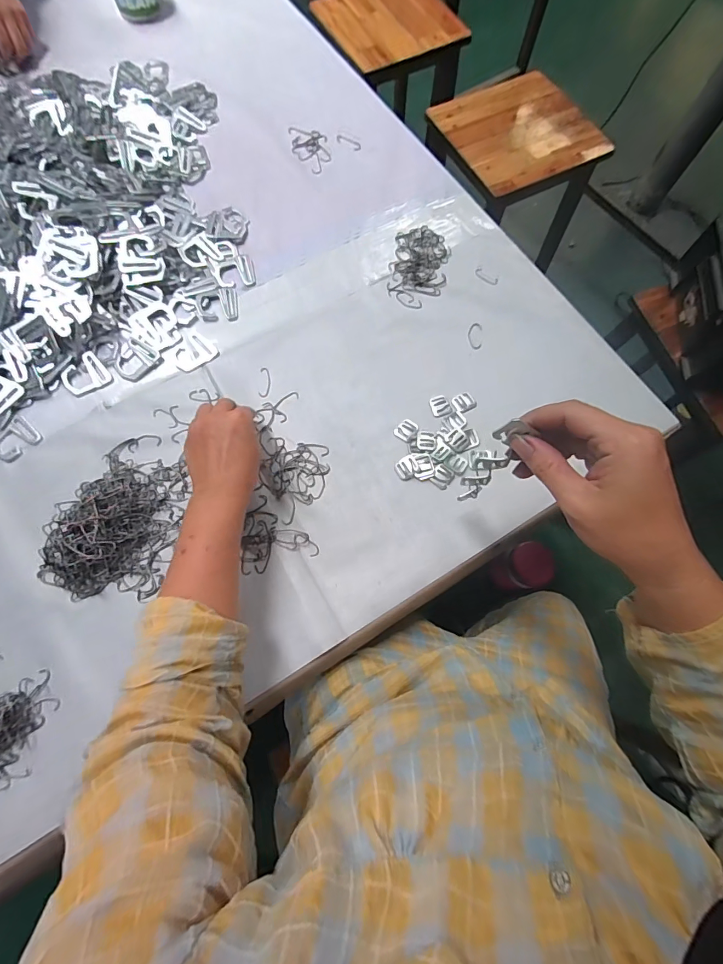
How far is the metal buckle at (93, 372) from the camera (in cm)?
51.9
